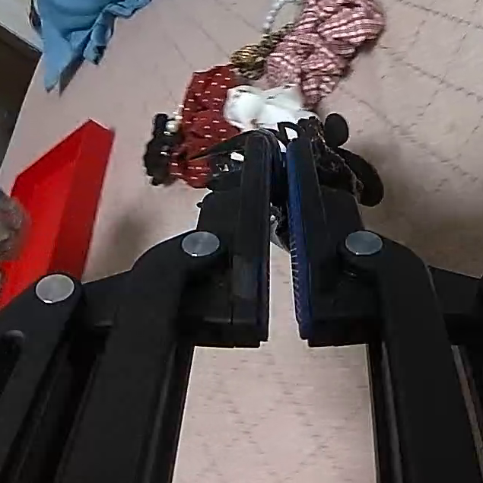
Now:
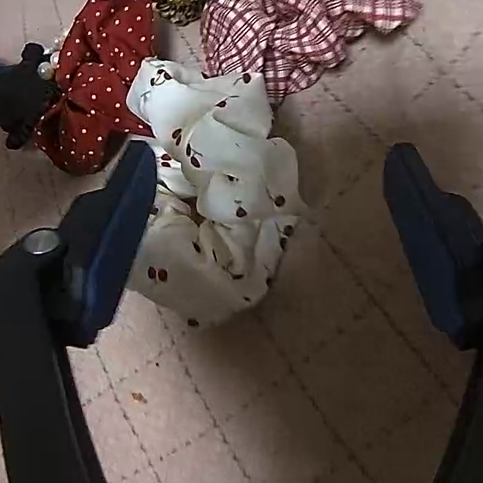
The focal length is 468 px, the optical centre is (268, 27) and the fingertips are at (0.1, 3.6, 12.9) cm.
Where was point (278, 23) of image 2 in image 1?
[304, 56]
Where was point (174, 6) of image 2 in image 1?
[248, 67]
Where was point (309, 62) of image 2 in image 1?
[325, 74]
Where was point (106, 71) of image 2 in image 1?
[213, 113]
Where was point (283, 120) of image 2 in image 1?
[320, 113]
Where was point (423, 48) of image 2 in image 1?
[387, 49]
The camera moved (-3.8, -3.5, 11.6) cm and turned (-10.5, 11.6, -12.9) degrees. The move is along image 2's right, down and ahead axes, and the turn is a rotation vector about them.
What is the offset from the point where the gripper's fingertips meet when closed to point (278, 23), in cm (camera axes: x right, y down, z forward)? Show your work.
Same point in image 1: (304, 56)
Lens distortion: small
Without the rotation = (304, 56) rotated by (10.5, -11.6, 12.9) degrees = (212, -33)
Shift in x = 212 - 278 = -66 px
Pixels from centre = 212 - 268 = -56 px
Depth = (focal length × move right - pixels from centre × move ahead) / shift = (468 × (-3.8) - (-56) × 11.6) / (-66) = (-1778.4 - (-649.6)) / (-66) = -1128.8 / (-66) = 17.1 cm
Right of the camera = (x - centre x) × depth / focal length = (278 - 268) × 17.1 / 468 = 0.4 cm
Down from the camera = (y - centre y) × depth / focal length = (23 - 27) × 17.1 / 468 = -0.1 cm
From the fingertips = (right, down, depth) - fingertips = (0.4, -0.1, 17.1) - (0.1, 3.6, 12.9) = (0.3, -3.7, 4.2) cm
Between the fingers? no
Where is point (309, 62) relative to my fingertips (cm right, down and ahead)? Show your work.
Same point in image 1: (325, 74)
Lens distortion: small
Without the rotation = (325, 74) rotated by (10.5, -11.6, 12.9) degrees = (228, -11)
Shift in x = 228 - 309 = -81 px
Pixels from centre = 228 - 268 = -40 px
Depth = (focal length × move right - pixels from centre × move ahead) / shift = (468 × (-3.8) - (-40) × 11.6) / (-81) = (-1778.4 - (-464)) / (-81) = -1314.4 / (-81) = 16.2 cm
Right of the camera = (x - centre x) × depth / focal length = (309 - 268) × 16.2 / 468 = 1.4 cm
Down from the camera = (y - centre y) × depth / focal length = (62 - 27) × 16.2 / 468 = 1.2 cm
From the fingertips = (right, down, depth) - fingertips = (1.4, 1.2, 16.2) - (0.1, 3.6, 12.9) = (1.3, -2.4, 3.3) cm
Between the fingers? no
